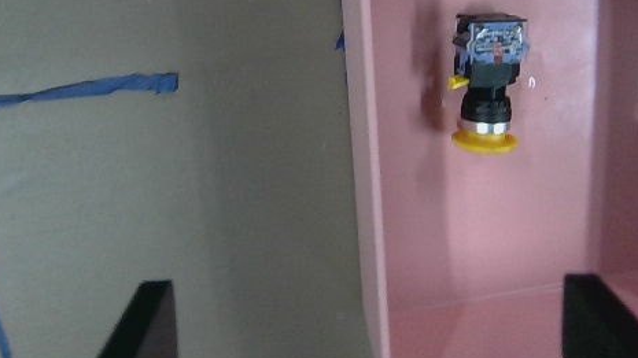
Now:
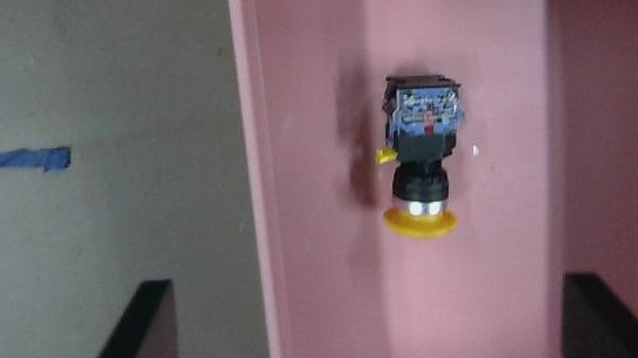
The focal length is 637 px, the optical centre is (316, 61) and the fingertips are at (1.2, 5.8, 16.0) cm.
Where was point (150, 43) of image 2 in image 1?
out of view
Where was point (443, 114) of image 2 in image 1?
[511, 45]
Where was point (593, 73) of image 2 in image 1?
[637, 14]
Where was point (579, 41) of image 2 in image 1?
out of view
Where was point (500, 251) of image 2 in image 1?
[549, 172]
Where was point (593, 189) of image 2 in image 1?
[633, 120]
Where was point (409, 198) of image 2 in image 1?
[478, 119]
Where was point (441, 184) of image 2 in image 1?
[505, 108]
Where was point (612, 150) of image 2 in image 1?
out of view
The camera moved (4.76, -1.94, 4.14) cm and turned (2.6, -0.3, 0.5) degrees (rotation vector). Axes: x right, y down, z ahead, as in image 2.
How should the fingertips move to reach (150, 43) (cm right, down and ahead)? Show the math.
Match in image 1: out of view, so can't triangulate
Depth by eye ~ 31.7 cm
Right of the camera = (x - centre x) * depth / focal length = (150 - 316) * 31.7 / 637 = -8.3 cm
Down from the camera = (y - centre y) * depth / focal length = (43 - 61) * 31.7 / 637 = -0.9 cm
From the fingertips = (right, down, depth) - fingertips = (-8.3, -0.9, 31.7) - (1.2, 5.8, 16.0) = (-9.5, -6.7, 15.7) cm
Between the fingers? no
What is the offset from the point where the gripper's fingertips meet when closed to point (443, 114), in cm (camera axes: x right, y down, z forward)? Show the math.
Match in image 1: (511, 45)
Lens distortion: small
Corrected for the turn = (511, 45) rotated by (-2.6, 0.3, -0.5) degrees = (515, 72)
Disparity in x = 515 - 443 = 72 px
Pixels from centre = 515 - 316 = 199 px
Depth = (focal length * move right - pixels from centre * move ahead) / disparity = (637 * 4.76 - 199 * 4.14) / 72 = (3032.12 - 823.86) / 72 = 2208.26 / 72 = 30.7 cm
Right of the camera = (x - centre x) * depth / focal length = (443 - 316) * 30.7 / 637 = 6.1 cm
Down from the camera = (y - centre y) * depth / focal length = (114 - 61) * 30.7 / 637 = 2.6 cm
From the fingertips = (right, down, depth) - fingertips = (6.1, 2.6, 30.7) - (1.2, 5.8, 16.0) = (4.9, -3.2, 14.7) cm
Between the fingers? no
